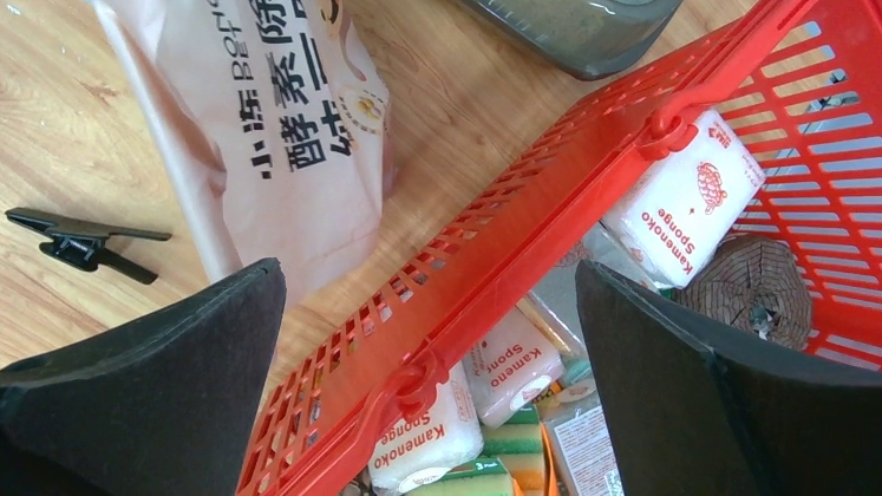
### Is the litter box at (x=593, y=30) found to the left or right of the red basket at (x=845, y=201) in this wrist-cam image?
Left.

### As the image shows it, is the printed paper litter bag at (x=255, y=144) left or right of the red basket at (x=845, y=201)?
Left.

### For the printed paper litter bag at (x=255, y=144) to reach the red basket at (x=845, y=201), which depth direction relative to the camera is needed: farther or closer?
Farther.

